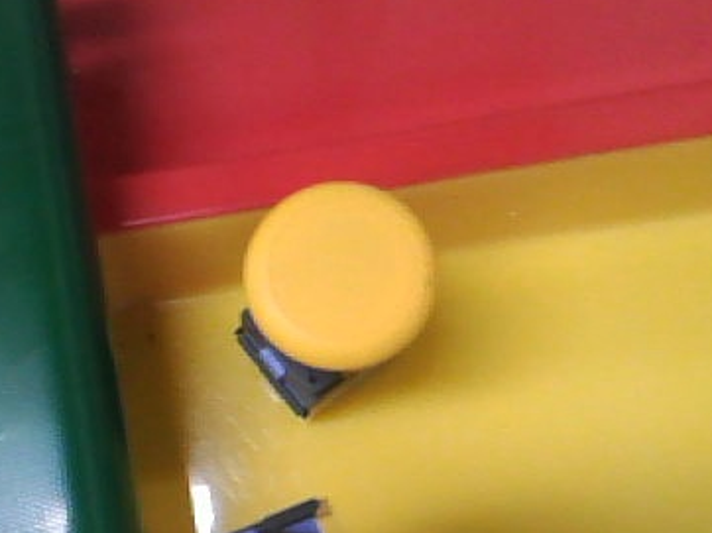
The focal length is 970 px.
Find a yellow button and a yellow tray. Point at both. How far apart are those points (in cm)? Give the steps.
Yellow button: at (341, 256), depth ≈ 18.9 cm
Yellow tray: at (612, 451), depth ≈ 25.6 cm
Difference in the image plane ≈ 8.9 cm
Depth difference = 25.6 − 18.9 = 6.7 cm
Distance = √(difference in the image plane² + depth difference²) = √(8.9² + 6.7²) = 11.1 cm
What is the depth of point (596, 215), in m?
0.260
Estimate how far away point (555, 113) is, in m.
0.242
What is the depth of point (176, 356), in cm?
26.1
